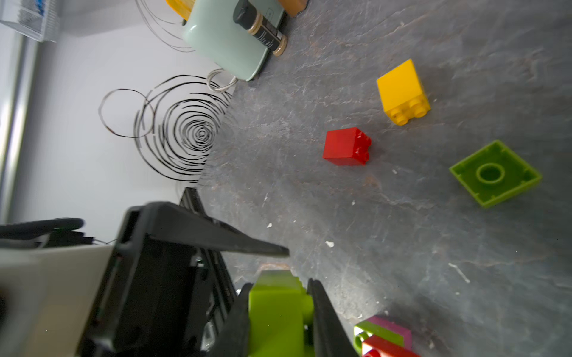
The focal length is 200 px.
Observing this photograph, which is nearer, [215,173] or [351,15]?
[351,15]

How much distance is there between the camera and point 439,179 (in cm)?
17.5

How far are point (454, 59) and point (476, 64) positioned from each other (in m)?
0.019

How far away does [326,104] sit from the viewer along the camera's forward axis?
29.4 centimetres

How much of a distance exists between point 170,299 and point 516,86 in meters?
0.289

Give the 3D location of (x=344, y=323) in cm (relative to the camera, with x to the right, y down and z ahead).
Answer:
(6.7, 14.2, 20.8)

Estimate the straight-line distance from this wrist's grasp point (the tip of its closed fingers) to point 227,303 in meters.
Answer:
0.334

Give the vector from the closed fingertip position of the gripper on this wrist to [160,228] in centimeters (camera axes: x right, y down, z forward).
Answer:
(-6.9, -2.4, 1.9)

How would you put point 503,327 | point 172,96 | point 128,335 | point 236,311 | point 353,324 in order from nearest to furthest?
point 236,311
point 128,335
point 503,327
point 353,324
point 172,96

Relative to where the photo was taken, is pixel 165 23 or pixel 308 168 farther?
pixel 165 23

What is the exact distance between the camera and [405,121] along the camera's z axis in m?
0.199

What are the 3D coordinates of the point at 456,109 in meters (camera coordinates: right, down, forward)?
(0.157, -0.056, 0.178)

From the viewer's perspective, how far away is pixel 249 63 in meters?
0.434

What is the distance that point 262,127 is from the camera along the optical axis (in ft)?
1.344

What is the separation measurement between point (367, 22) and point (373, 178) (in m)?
0.205

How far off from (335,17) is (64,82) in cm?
58.6

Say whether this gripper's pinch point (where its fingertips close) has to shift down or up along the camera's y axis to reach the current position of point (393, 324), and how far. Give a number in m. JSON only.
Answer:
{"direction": "down", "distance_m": 0.070}

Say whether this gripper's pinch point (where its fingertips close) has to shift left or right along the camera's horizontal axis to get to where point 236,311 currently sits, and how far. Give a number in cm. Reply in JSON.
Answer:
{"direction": "left", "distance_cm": 1.7}

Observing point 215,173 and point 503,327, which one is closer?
point 503,327

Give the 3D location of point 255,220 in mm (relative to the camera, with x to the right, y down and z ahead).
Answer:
(-45, 73, 361)

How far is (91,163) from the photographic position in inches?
20.95

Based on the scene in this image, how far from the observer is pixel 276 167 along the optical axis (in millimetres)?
349

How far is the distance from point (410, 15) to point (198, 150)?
60.2 centimetres

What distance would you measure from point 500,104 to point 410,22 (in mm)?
133

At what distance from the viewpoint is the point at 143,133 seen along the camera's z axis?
0.563 meters

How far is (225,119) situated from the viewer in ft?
1.845

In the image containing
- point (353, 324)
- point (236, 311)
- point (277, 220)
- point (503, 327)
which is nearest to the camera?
point (236, 311)
